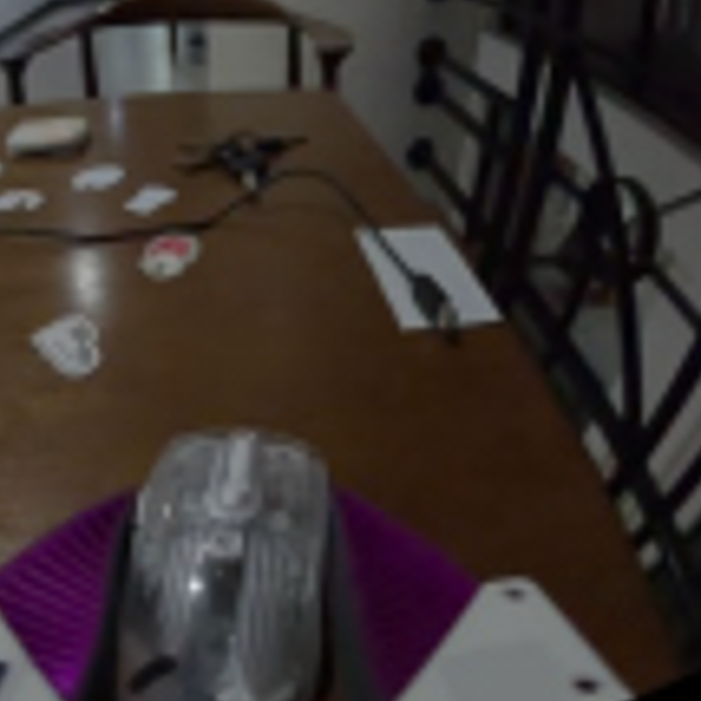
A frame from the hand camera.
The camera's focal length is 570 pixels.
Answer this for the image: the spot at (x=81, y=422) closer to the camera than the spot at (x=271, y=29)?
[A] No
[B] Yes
[B]

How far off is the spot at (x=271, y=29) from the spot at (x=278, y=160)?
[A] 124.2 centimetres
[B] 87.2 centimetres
[A]

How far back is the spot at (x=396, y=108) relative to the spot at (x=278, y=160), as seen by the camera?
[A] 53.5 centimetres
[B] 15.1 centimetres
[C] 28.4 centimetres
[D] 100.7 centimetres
[D]

